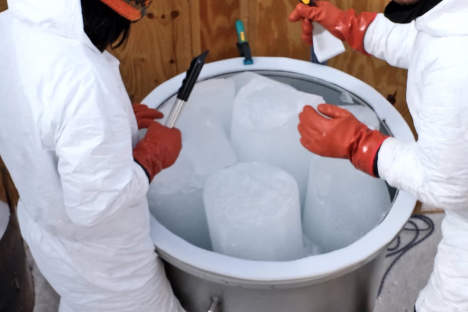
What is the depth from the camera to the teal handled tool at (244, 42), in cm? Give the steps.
Edge pixels: (236, 19), (248, 64)
Actual size parallel to the image plane: about 13.1 cm
Size in the image = sqrt((248 - 236)^2 + (64 - 19)^2) = 47 px
Focal length: about 560 px
Distance = focal length * actual size / size in the image = 560 * 13.1 / 47 = 156.1 cm
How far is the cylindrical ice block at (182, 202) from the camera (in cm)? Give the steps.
Edge pixels: (183, 154), (189, 243)
Actual size parallel to the image plane: about 21.2 cm
Size in the image = sqrt((189 - 183)^2 + (243 - 154)^2) = 89 px
Distance = focal length * actual size / size in the image = 560 * 21.2 / 89 = 133.4 cm
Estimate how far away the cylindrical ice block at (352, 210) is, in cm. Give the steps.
Edge pixels: (327, 157), (327, 252)
Actual size parallel to the image plane: about 22.8 cm
Size in the image = 252 - 157 = 95 px
Distance = focal length * actual size / size in the image = 560 * 22.8 / 95 = 134.4 cm
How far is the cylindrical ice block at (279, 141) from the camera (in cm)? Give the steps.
Edge pixels: (321, 97), (300, 202)
Actual size parallel to the image plane: about 27.8 cm
Size in the image = sqrt((321 - 300)^2 + (202 - 97)^2) = 107 px
Distance = focal length * actual size / size in the image = 560 * 27.8 / 107 = 145.5 cm
